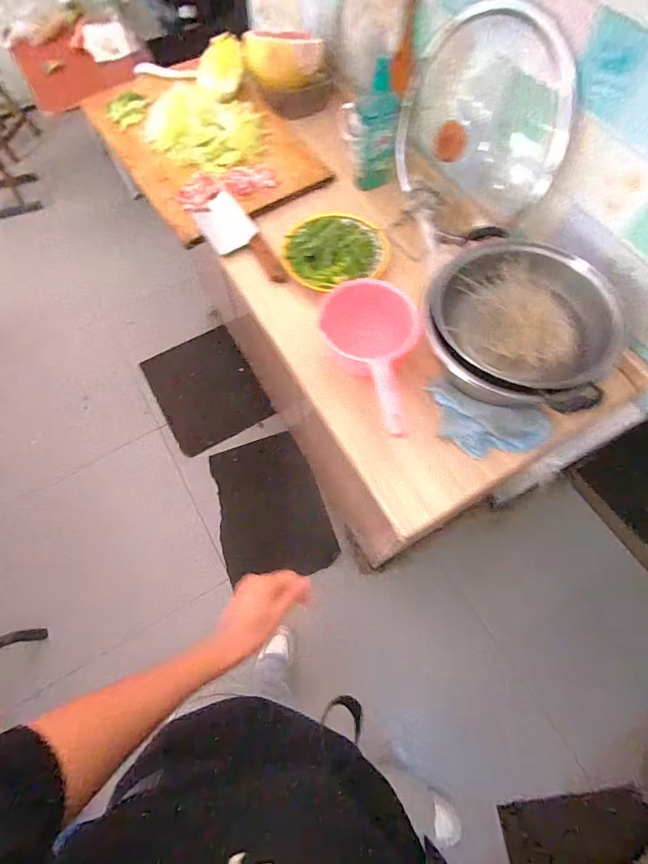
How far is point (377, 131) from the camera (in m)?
0.754
